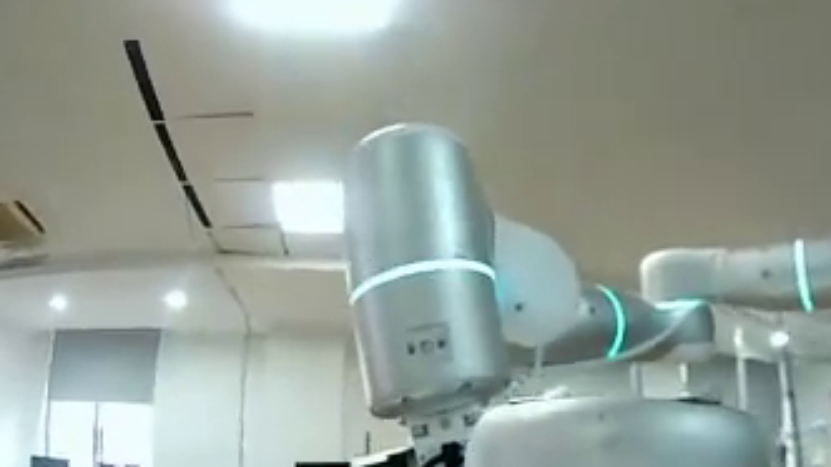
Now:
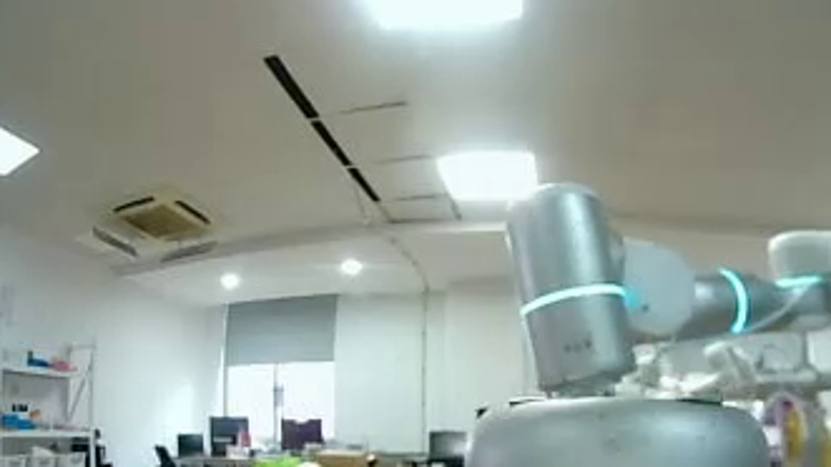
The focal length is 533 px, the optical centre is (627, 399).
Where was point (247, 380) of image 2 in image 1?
[68, 418]
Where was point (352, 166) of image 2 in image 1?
[188, 183]
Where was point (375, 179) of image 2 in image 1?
[209, 200]
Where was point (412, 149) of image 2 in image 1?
[251, 169]
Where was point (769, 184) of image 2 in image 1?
[605, 235]
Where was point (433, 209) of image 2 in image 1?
[262, 241]
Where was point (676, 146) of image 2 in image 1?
[516, 189]
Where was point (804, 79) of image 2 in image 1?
[658, 124]
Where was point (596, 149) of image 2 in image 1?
hidden
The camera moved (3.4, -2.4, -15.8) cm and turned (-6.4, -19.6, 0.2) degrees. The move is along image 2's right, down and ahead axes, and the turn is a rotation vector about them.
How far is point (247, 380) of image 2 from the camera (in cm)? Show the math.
In image 1: (68, 418)
Lens distortion: too large to triangulate
Estimated depth: about 449.3 cm
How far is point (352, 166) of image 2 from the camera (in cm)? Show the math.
In image 1: (188, 183)
Lens distortion: too large to triangulate
Estimated depth: about 277.1 cm
